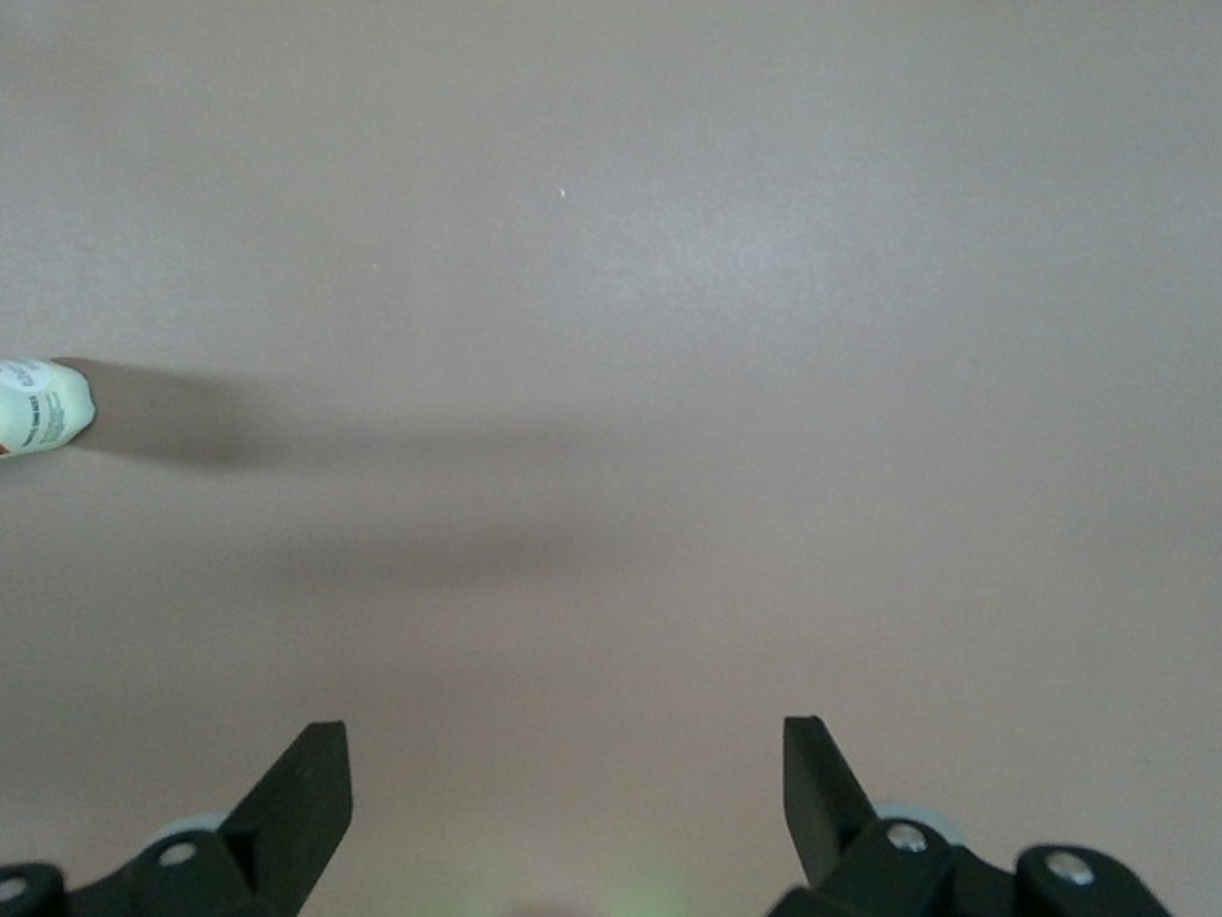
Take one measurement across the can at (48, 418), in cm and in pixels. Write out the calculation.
Physical span ≈ 6.7 cm
Edges: (48, 362), (48, 449)
Apparent span = 449 − 362 = 87 px
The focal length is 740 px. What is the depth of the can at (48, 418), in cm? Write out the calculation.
Distance = focal length × physical span / apparent span = 740 × 6.7 / 87 = 57.0 cm
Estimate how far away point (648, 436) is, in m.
0.613
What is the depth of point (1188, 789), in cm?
67.6
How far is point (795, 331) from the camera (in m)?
0.600
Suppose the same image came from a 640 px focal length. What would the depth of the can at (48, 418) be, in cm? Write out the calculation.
Distance = focal length × physical span / apparent span = 640 × 6.7 / 87 = 49.3 cm
